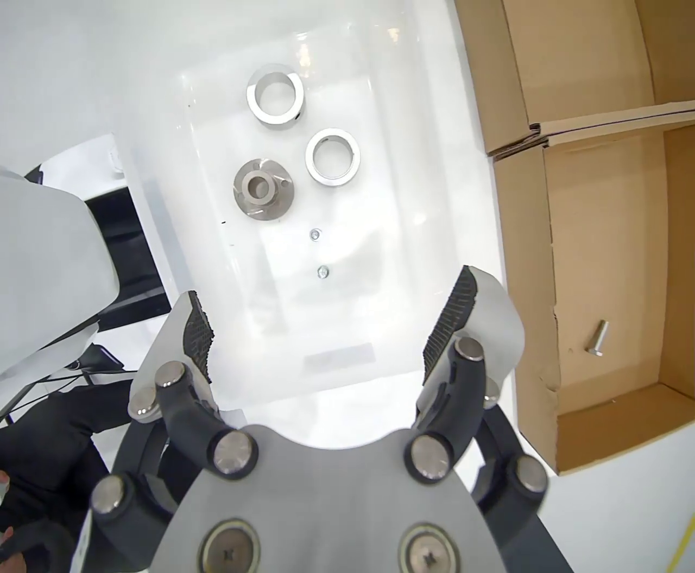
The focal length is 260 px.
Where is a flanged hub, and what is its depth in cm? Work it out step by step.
Position in the image: (263, 189)
Edge pixels: (263, 159), (263, 221)
Size in the image = 221 - 159 = 62 px
Real size ≈ 5.6 cm
Distance = focal length · real size / size in the image = 260 · 5.6 / 62 = 23.5 cm
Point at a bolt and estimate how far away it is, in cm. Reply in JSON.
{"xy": [599, 338], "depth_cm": 26.8}
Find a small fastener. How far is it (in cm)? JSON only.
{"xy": [324, 271], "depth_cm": 26.6}
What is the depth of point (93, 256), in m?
0.291
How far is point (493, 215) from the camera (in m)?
0.251
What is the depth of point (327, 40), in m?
0.219
